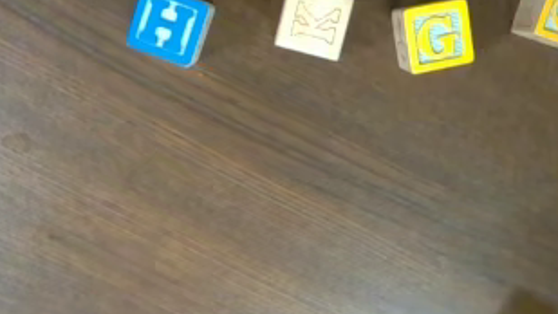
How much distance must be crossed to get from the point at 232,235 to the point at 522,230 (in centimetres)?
16.4

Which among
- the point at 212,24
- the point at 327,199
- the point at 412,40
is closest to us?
the point at 412,40

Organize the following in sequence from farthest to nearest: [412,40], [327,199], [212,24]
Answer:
[327,199]
[212,24]
[412,40]

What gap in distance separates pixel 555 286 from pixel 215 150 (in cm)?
21.2

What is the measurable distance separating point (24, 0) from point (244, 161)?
133mm

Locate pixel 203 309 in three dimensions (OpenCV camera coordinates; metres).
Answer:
(-0.042, 0.086, 0.334)

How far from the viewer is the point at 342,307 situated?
33.4 cm

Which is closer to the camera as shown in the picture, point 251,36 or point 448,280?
point 251,36

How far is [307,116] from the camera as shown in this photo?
309 mm

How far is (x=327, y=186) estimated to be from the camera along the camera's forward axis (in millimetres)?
317

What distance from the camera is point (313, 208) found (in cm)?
32.0

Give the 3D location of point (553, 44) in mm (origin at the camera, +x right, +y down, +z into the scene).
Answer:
(140, -58, 287)

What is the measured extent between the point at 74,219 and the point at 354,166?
5.96 inches

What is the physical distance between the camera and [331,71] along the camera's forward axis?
303 mm

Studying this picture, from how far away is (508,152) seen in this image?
31.4cm

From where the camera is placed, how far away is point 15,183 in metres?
0.316

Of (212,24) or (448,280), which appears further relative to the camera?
(448,280)

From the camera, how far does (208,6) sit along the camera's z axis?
0.874ft

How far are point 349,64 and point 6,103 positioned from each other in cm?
17.4

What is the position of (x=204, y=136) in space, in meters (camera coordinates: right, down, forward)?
(-0.038, -0.011, 0.311)

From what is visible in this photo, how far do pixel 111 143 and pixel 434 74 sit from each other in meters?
0.172

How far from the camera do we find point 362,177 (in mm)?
317

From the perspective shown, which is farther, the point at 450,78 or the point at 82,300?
the point at 82,300
